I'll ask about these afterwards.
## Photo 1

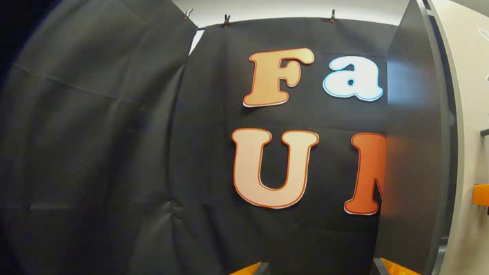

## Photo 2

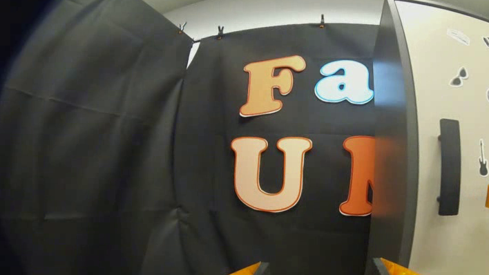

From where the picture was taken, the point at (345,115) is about 71.5 cm away.
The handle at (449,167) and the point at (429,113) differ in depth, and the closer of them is the handle at (449,167).
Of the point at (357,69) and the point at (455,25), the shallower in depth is the point at (455,25).
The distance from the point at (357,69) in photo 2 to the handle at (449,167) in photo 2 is 71.7 cm.
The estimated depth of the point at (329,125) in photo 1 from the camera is 70.3 cm.
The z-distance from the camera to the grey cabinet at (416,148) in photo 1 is 29.2 cm.
